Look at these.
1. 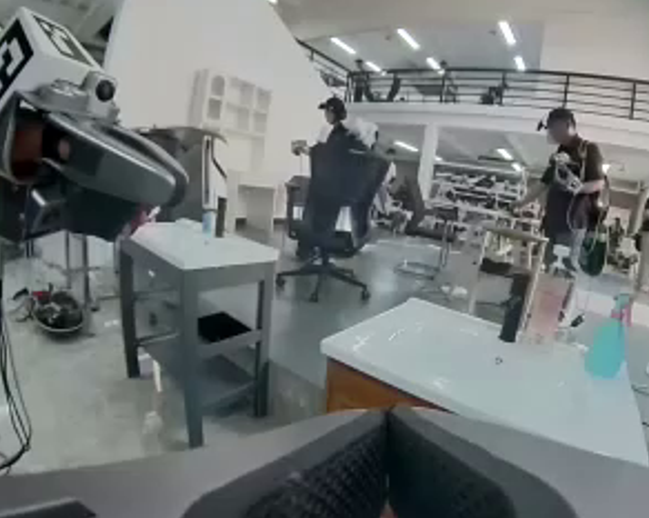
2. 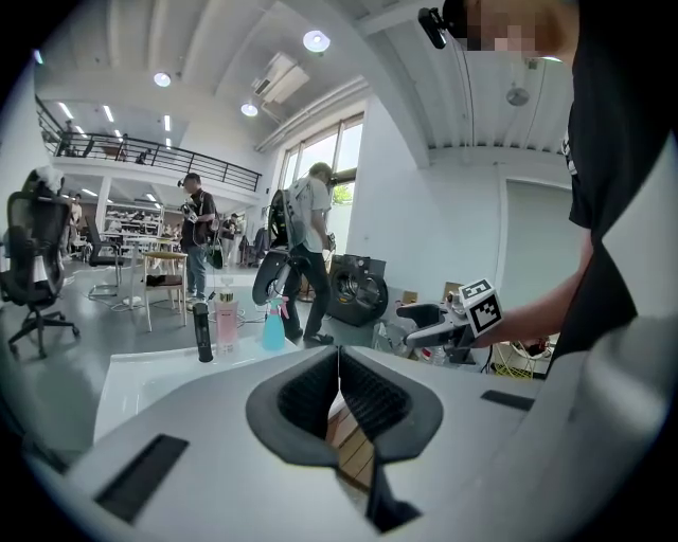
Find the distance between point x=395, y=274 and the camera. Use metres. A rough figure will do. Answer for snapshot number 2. 2.5 meters, roughly.
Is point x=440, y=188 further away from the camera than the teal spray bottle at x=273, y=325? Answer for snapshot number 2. Yes
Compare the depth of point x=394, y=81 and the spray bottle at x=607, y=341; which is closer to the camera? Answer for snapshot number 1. The spray bottle at x=607, y=341 is nearer the lens.
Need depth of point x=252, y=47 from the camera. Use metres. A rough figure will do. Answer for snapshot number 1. Roughly 4.2 meters.
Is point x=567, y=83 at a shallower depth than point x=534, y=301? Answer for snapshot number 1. No
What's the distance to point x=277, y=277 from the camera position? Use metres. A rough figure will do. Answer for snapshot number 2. The camera is 1.2 meters from point x=277, y=277.
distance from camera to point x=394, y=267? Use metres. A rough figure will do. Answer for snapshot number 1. Roughly 3.7 meters from the viewpoint.
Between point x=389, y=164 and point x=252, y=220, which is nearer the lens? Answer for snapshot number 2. Point x=389, y=164 is nearer the lens.
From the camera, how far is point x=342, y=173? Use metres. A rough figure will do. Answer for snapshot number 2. 3.5 meters or so.
